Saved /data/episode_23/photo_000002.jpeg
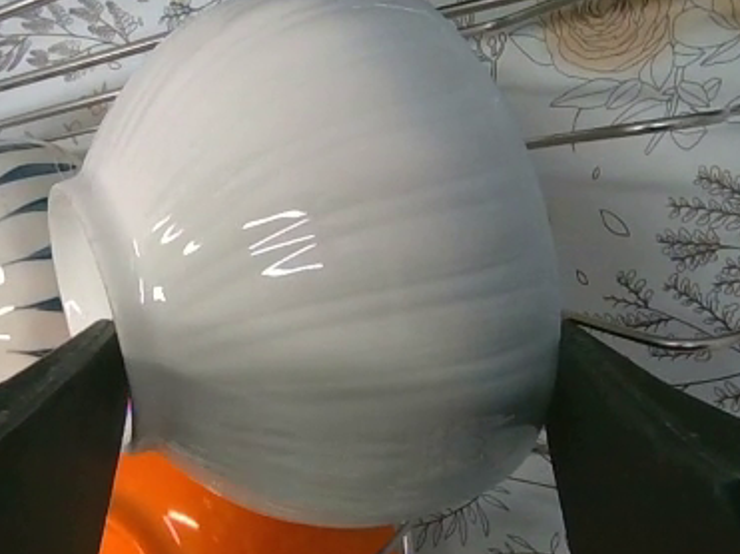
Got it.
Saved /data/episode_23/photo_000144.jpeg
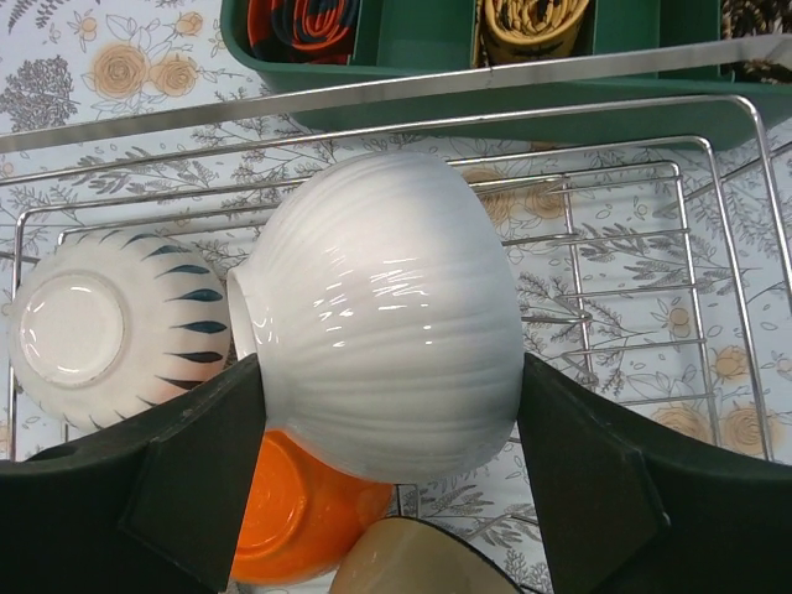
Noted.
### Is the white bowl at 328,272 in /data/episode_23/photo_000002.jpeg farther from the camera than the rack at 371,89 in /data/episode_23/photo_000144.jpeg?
no

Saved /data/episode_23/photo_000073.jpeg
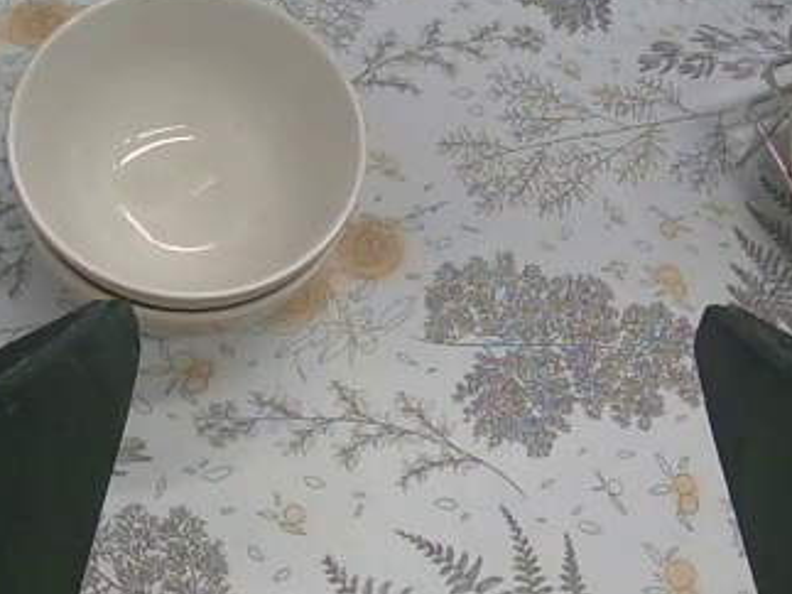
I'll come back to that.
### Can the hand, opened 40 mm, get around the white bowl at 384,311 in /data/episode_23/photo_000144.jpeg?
no

